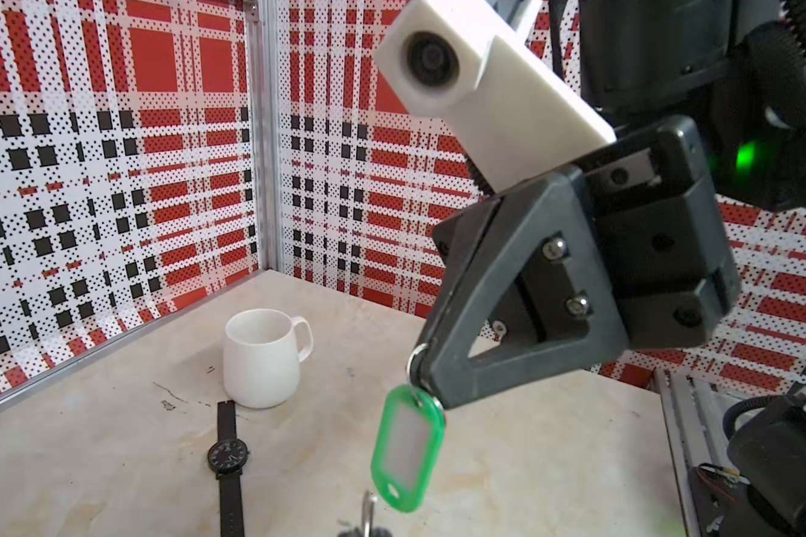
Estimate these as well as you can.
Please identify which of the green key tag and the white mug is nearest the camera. green key tag
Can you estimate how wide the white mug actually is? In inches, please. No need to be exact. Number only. 4
